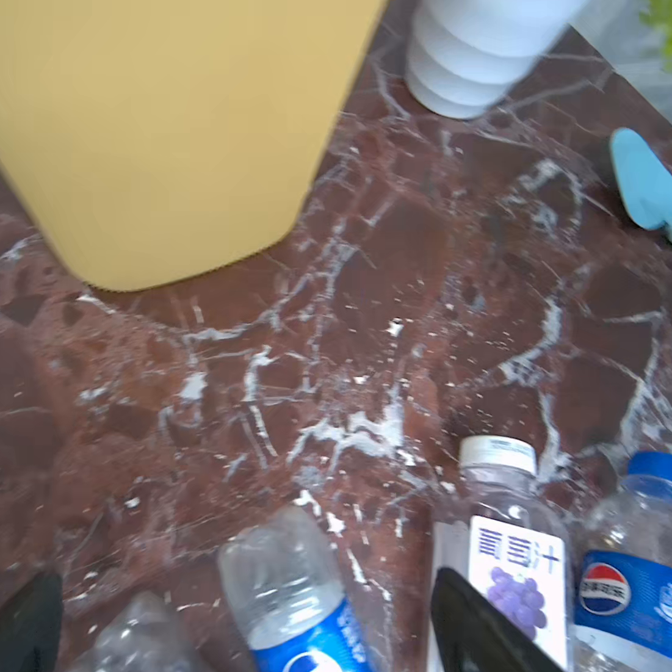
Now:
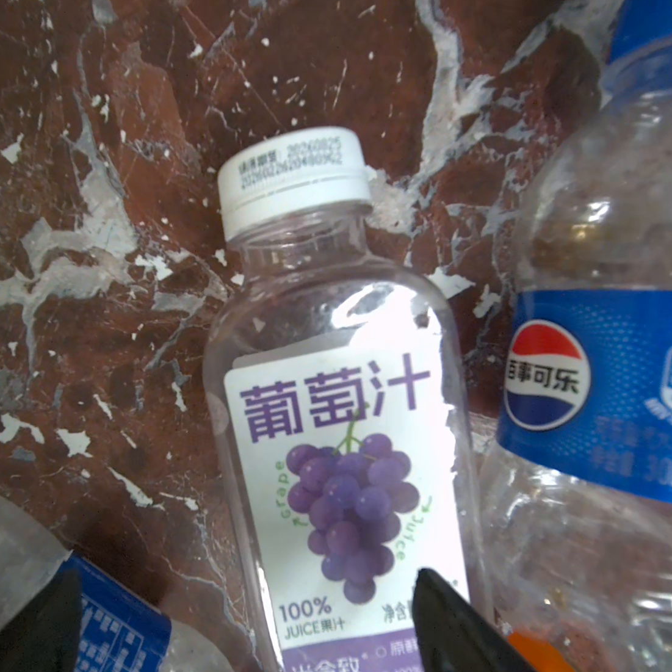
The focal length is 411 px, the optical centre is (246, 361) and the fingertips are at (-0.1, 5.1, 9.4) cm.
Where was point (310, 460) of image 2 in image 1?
[500, 576]
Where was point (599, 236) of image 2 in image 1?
[619, 545]
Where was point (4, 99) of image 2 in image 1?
[365, 359]
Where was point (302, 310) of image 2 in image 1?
[503, 506]
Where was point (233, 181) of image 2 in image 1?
[483, 443]
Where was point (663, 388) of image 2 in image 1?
[661, 604]
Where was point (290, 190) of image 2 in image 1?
[511, 458]
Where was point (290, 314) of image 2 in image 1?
[497, 505]
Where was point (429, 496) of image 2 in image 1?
[552, 624]
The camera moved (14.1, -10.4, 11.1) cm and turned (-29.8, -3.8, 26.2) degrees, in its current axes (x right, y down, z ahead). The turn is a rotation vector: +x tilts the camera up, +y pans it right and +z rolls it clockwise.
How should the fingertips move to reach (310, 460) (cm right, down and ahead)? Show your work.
In image 1: (500, 576)
Lens distortion: small, but non-square pixels can throw off triangulation
Depth by eye: about 10.5 cm
Right of the camera = (x - centre x) * depth / focal length = (310 - 246) * 10.5 / 411 = 1.6 cm
Down from the camera = (y - centre y) * depth / focal length = (460 - 361) * 10.5 / 411 = 2.5 cm
From the fingertips = (right, down, depth) - fingertips = (1.6, 2.5, 10.5) - (-0.1, 5.1, 9.4) = (1.7, -2.6, 1.1) cm
Between the fingers? no
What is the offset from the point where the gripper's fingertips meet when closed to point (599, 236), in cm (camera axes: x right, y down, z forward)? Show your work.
In image 1: (619, 545)
Lens distortion: small, but non-square pixels can throw off triangulation
Depth by eye: about 9.8 cm
Right of the camera: about 8.4 cm
Down from the camera: about -2.8 cm
From the fingertips = (right, down, depth) - fingertips = (8.4, -2.8, 9.8) - (-0.1, 5.1, 9.4) = (8.5, -7.9, 0.4) cm
Between the fingers? no
